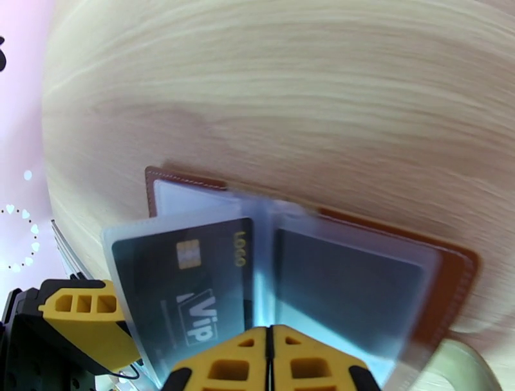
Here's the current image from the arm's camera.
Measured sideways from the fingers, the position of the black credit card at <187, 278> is 1.2 inches left.
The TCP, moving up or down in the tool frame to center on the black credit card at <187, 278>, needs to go 0.6 inches up.
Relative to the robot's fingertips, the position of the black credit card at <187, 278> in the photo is higher.
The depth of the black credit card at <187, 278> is 3.7 inches.
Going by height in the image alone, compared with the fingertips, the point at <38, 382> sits lower.
